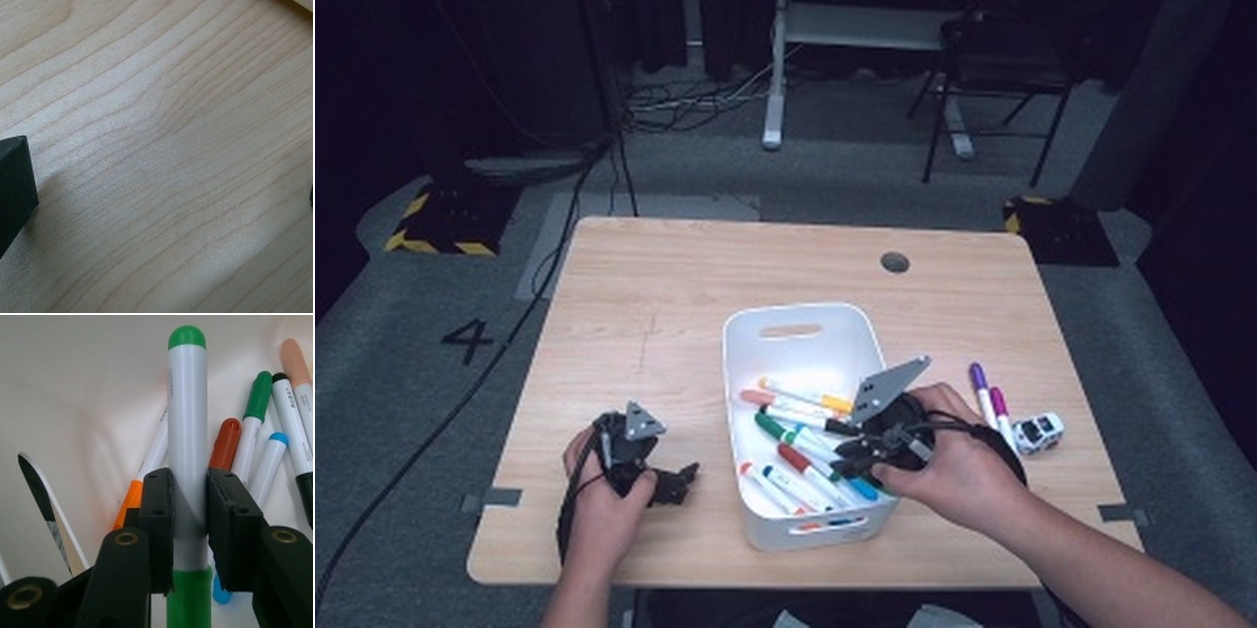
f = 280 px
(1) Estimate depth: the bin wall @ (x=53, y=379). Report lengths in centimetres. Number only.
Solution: 16.6
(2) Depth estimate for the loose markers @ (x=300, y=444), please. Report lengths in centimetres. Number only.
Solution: 21.7
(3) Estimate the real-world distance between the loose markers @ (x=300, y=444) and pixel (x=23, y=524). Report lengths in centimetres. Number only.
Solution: 20.1
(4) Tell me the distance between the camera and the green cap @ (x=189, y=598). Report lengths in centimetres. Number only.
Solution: 10.1
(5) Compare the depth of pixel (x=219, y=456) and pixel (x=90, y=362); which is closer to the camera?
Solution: pixel (x=90, y=362)
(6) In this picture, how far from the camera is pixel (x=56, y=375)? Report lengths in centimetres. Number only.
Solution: 16.6
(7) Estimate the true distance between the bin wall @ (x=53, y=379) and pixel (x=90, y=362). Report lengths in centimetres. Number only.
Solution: 2.5
